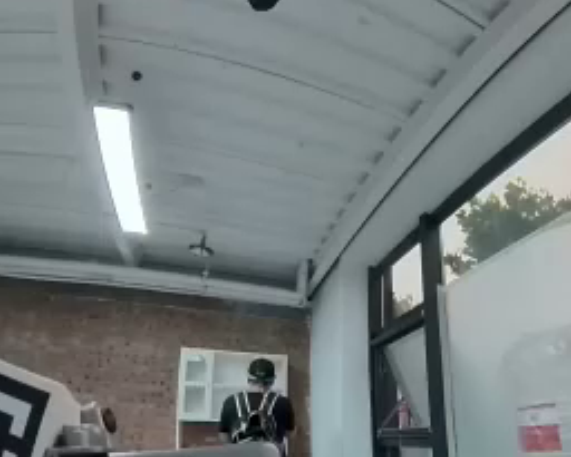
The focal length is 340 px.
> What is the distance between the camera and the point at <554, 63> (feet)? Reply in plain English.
That's 4.0 feet.
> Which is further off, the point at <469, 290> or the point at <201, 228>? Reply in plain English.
The point at <201, 228> is the farther one.
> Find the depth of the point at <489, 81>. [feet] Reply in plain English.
About 4.8 feet from the camera.
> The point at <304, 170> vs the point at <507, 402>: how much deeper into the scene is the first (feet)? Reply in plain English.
Around 4.5 feet deeper.
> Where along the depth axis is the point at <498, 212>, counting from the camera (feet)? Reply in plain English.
About 5.2 feet from the camera.
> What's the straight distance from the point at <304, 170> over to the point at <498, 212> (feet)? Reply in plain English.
That's roughly 4.5 feet.
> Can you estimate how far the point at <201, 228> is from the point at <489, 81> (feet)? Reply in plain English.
Straight line: 8.2 feet.
